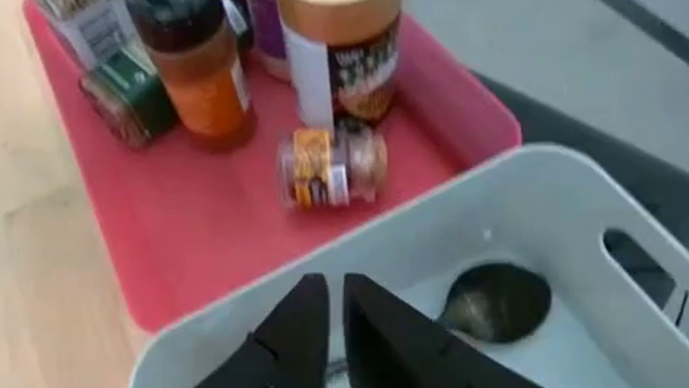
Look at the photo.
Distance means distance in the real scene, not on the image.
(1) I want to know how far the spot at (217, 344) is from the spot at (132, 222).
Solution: 12.4 centimetres
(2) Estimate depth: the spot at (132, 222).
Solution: 28.5 centimetres
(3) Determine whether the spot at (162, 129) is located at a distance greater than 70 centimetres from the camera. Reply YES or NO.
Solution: NO
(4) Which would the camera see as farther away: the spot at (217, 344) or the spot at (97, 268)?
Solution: The spot at (97, 268)
